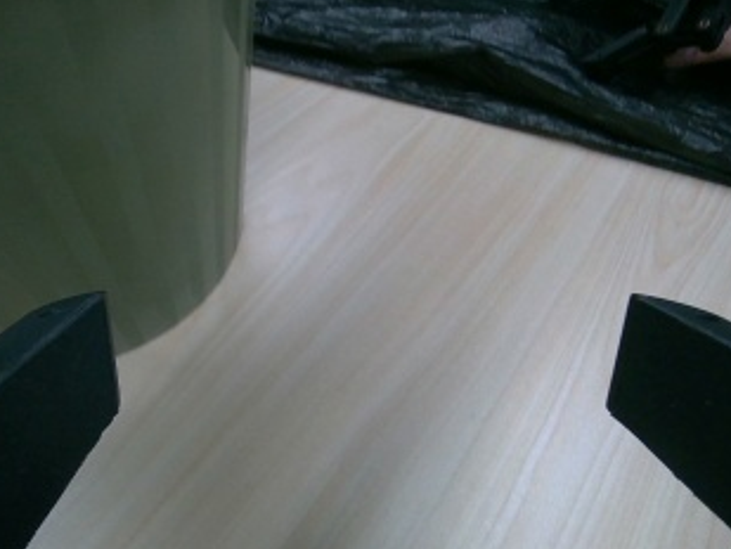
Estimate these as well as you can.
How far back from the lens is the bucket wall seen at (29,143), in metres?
Roughly 0.118 metres.

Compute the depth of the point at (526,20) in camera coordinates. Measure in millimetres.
Roughly 387 millimetres.

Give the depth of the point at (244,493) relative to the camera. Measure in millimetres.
Roughly 198 millimetres.

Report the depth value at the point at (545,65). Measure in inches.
Roughly 14.8 inches.

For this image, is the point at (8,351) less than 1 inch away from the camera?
Nope.

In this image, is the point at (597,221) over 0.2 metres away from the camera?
Yep.

